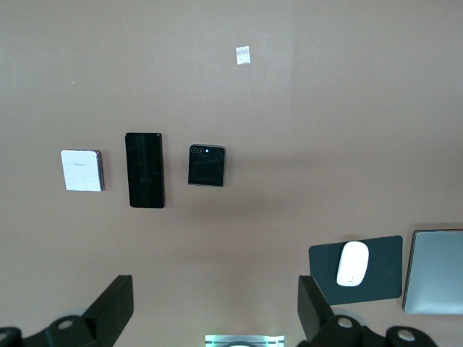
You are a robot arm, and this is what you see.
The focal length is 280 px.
Please say whether the small squarish black phone at [206, 165] lies to the right of the robot's hand.

No

